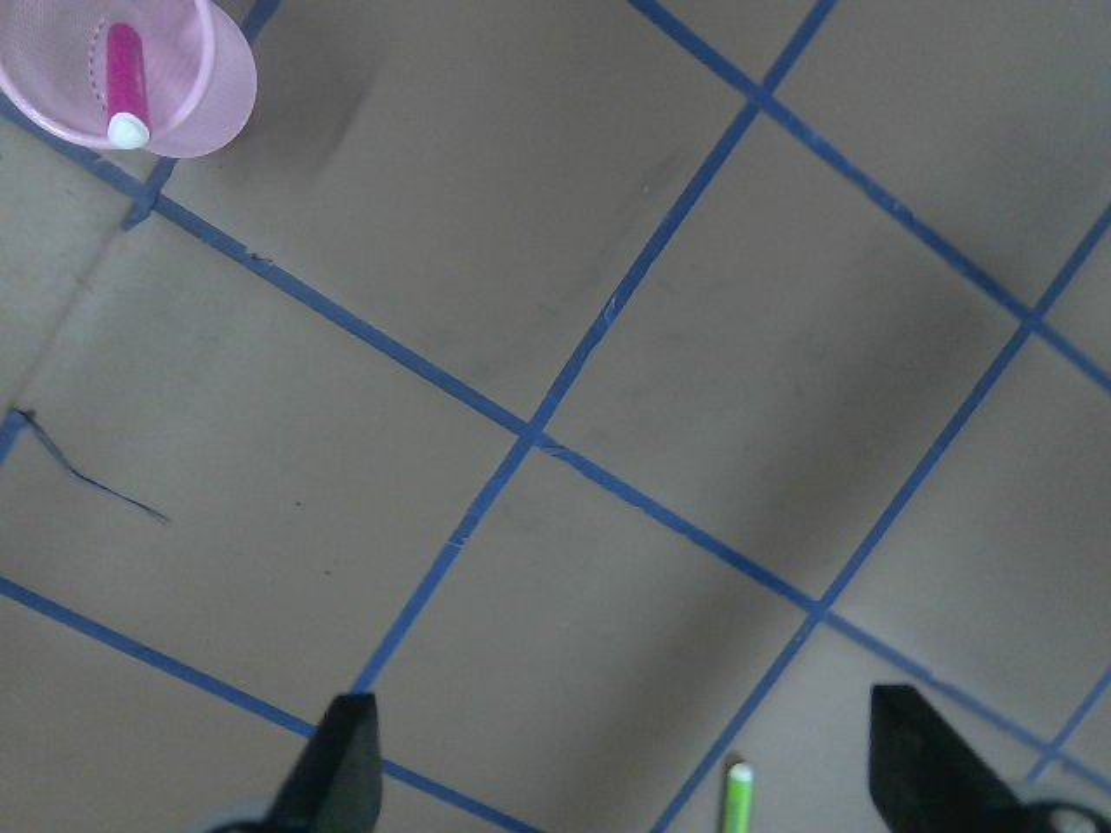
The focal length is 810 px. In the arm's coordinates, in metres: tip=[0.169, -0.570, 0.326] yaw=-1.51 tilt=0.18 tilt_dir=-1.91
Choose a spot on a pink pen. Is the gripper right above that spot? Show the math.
Pink pen: pixel (129, 122)
Spot straight below the gripper: (489, 416)
Gap right in the picture ≈ -0.146 m
Gap up in the picture ≈ 0.146 m
Picture right, in the arm's axes = (cos(yaw), sin(yaw)) = (cos(-1.51), sin(-1.51)) = (0.061, -0.998)
Picture up, in the arm's axes = (-sin(yaw), cos(yaw)) = (0.998, 0.061)
Move = gap right × picture right + gap up × picture up = -0.146 × (0.061, -0.998) + 0.146 × (0.998, 0.061) = (0.137, 0.155) m
Target = tip + move = (0.169, -0.570) + (0.137, 0.155) = (0.306, -0.415) m
Distance to move = √(0.137² + 0.155²) = 0.207 m
Lined up (within 0.02 m)? 0.207 ≥ 0.02, so no
